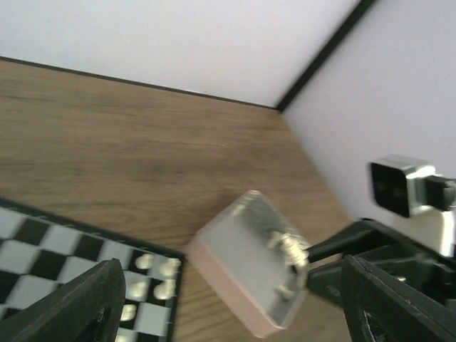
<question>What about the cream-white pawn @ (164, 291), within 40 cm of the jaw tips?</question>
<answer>Yes</answer>
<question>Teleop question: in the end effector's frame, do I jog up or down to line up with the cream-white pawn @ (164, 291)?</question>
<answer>Down</answer>
